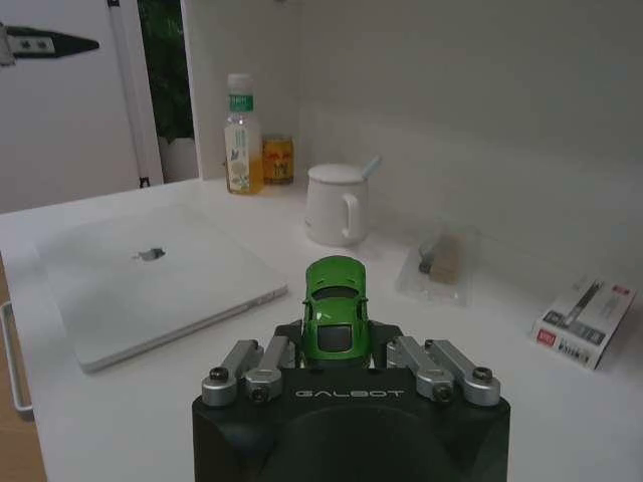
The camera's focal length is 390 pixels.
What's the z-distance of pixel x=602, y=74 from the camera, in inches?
15.8
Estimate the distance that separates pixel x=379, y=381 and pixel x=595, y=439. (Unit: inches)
11.1
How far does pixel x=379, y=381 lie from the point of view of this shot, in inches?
4.9
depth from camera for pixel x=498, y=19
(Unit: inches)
17.8
